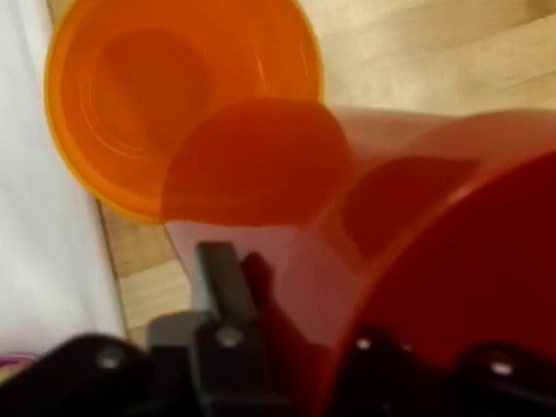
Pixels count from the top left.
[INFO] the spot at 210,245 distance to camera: 17 cm
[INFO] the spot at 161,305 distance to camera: 42 cm
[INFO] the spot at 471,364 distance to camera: 13 cm
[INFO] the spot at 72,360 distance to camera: 11 cm
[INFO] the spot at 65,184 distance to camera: 39 cm
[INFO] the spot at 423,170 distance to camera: 14 cm
